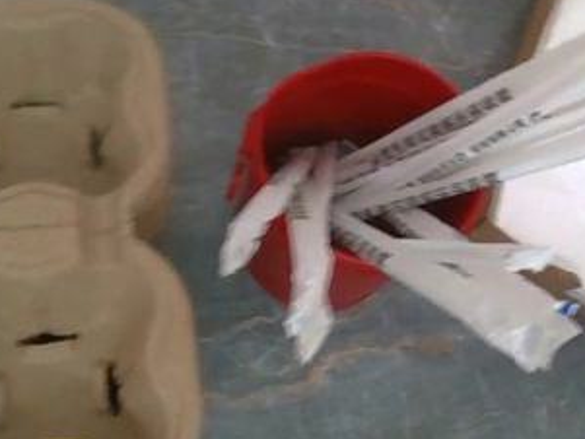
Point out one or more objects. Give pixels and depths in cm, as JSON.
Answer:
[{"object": "red cup", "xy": [333, 109], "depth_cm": 36.8}]

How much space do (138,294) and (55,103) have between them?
0.112m

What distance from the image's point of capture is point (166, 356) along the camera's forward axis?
27.9 cm

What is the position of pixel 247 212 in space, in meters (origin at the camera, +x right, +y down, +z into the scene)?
(-0.012, -0.002, 0.222)

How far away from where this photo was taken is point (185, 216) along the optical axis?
16.05 inches

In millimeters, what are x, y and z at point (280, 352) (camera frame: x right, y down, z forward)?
(-5, 68, 396)

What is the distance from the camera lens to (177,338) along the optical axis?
28.1 cm

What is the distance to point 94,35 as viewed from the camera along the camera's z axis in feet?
1.098

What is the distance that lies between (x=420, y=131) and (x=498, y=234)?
0.260 feet

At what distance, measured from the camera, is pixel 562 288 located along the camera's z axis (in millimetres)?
395

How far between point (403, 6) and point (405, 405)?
0.240 meters

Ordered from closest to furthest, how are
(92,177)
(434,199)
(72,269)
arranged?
(72,269), (434,199), (92,177)

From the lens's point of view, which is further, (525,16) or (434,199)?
(525,16)

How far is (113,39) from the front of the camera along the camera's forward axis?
1.093 ft

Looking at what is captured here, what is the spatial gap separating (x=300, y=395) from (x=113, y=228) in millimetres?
146

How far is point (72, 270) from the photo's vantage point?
0.290m

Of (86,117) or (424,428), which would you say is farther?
(424,428)

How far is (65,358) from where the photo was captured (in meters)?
0.311
